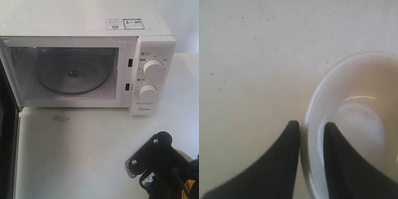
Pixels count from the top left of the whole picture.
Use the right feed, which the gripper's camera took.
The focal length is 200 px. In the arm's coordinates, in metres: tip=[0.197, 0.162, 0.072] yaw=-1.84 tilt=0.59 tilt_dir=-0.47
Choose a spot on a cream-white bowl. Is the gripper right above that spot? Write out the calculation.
Cream-white bowl: at (383, 116)
Going straight down, the gripper lands at: (303, 141)
Error right in the picture ~ 0.063 m
Error up in the picture ~ 0.021 m
Picture right, in the arm's axes = (cos(yaw), sin(yaw)) = (cos(-1.84), sin(-1.84)) = (-0.266, -0.964)
Picture up, in the arm's axes = (-sin(yaw), cos(yaw)) = (0.964, -0.266)
Move = error right * picture right + error up * picture up = 0.063 * (-0.266, -0.964) + 0.021 * (0.964, -0.266) = (0.003, -0.066) m
New position = tip + move = (0.197, 0.162) + (0.003, -0.066) = (0.200, 0.096) m
Distance to move = sqrt(0.003**2 + (-0.066)**2) = 0.066 m
Lined up (within 0.02 m)? 0.066 >= 0.02, so no
